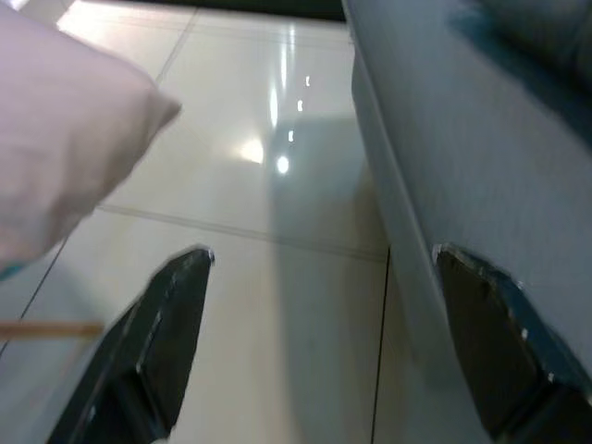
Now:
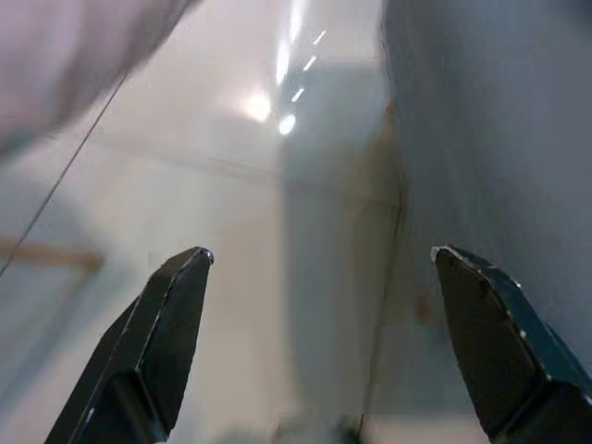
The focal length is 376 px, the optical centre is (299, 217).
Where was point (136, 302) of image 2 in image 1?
on the gripper
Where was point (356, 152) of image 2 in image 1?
[346, 202]
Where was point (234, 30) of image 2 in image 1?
[222, 94]
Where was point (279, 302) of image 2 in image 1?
[280, 362]
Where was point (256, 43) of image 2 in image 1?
[244, 104]
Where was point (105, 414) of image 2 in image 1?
on the gripper
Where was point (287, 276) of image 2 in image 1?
[285, 334]
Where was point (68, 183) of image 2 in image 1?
[68, 253]
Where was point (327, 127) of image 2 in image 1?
[317, 180]
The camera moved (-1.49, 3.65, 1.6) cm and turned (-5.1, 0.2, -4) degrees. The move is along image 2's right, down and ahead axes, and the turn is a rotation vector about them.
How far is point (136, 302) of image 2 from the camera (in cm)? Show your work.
In image 1: it moves with the camera, so can't triangulate
Estimated depth ≈ 7.9 cm
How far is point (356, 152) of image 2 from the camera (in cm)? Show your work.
In image 1: (346, 202)
Lens distortion: small
Without the rotation = (346, 202) rotated by (5.1, -0.2, 4) degrees = (347, 172)
Disparity in y = 172 − 152 = 20 px
Pixels from centre = 172 − 217 = -45 px
Depth = (focal length × move down − pixels from centre × move ahead) / disparity = (376 × 3.65 − (-45) × 1.6) / 20 = (1372.4 − (-72)) / 20 = 1444.4 / 20 = 72.2 cm
